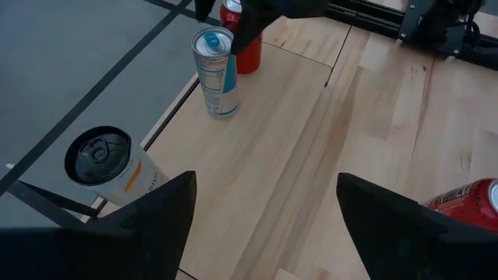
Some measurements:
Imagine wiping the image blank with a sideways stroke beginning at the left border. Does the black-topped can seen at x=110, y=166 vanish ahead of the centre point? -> yes
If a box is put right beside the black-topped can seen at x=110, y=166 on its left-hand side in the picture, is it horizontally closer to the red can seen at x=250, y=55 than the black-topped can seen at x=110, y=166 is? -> no
